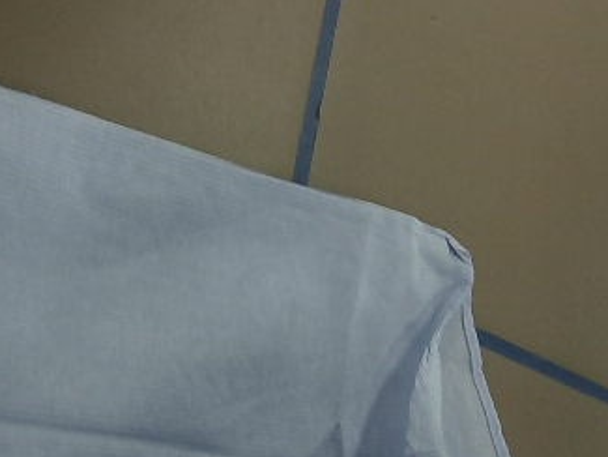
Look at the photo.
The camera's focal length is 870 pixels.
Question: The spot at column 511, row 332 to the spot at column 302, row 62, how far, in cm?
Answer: 20.5

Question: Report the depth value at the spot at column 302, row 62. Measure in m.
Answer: 0.484

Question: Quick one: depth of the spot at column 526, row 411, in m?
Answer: 0.522

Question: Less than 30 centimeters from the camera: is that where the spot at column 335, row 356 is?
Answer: no

